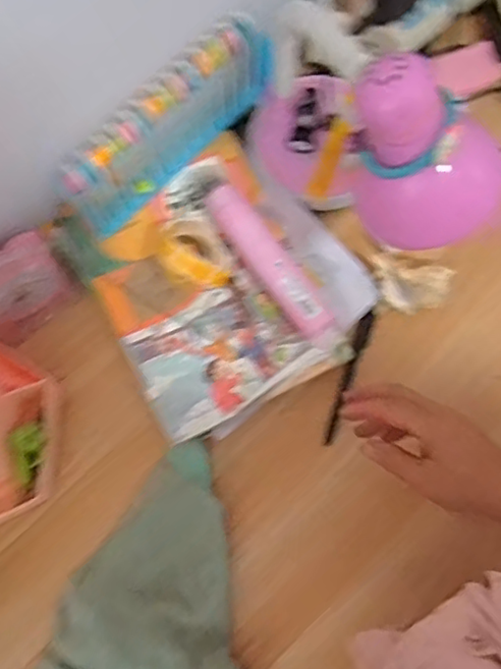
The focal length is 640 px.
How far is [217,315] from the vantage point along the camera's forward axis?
599 mm

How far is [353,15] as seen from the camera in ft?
2.175

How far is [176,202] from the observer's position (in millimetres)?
625

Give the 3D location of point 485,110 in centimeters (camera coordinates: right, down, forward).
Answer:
(25.4, -24.2, 68.7)

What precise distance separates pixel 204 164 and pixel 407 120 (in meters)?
0.263

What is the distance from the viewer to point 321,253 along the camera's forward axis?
62.3cm

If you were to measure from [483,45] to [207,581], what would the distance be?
61.3cm

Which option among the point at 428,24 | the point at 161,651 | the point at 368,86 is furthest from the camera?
the point at 428,24

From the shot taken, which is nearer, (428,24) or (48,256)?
(48,256)

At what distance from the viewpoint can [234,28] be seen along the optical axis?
55.8 centimetres

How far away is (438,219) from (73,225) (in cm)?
35.3

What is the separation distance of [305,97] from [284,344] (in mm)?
245

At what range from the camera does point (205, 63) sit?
56.4 centimetres

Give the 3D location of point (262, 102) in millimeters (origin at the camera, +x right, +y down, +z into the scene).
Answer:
(12, -237, 653)

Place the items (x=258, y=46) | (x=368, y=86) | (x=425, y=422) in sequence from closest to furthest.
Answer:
(x=368, y=86) < (x=425, y=422) < (x=258, y=46)

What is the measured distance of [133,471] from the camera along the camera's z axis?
2.216 feet

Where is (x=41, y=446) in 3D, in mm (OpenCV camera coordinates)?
(-182, 97, 564)

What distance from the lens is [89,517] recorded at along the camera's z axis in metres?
0.651

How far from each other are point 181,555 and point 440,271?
1.150 feet

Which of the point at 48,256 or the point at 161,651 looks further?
the point at 48,256

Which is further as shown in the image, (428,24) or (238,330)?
(428,24)

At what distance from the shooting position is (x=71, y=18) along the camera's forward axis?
628 mm
